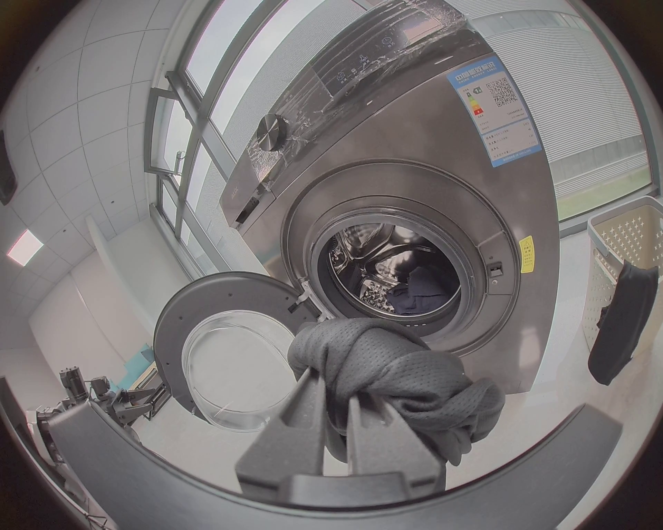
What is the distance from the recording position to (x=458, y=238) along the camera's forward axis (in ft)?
0.677

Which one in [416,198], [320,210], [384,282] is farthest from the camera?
[384,282]

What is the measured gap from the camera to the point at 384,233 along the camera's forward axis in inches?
22.11

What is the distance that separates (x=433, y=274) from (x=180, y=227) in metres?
3.723

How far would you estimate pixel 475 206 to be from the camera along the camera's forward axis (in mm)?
171

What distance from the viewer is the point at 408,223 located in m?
0.226

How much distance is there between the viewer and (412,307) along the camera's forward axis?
0.442m

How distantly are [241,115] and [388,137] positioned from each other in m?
1.511

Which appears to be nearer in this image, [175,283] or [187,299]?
[187,299]

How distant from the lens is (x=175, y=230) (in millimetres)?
2715

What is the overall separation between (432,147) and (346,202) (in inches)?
5.48

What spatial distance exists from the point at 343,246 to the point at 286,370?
1.520 ft

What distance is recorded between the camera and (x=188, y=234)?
100.90 inches

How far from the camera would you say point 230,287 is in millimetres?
355

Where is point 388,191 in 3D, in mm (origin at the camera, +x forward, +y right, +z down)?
(221, 75, -97)

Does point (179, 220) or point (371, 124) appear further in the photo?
point (179, 220)

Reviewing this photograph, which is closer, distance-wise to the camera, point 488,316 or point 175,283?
point 488,316

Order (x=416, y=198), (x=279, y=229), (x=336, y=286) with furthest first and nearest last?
(x=336, y=286) → (x=279, y=229) → (x=416, y=198)

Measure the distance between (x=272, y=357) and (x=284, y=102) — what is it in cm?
47.5

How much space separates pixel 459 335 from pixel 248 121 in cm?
166.8

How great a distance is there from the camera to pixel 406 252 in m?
0.571

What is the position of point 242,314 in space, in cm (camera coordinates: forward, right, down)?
(36.4, -19.8, 11.0)

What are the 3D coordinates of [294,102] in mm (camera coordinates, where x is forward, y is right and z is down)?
(192, -52, -223)
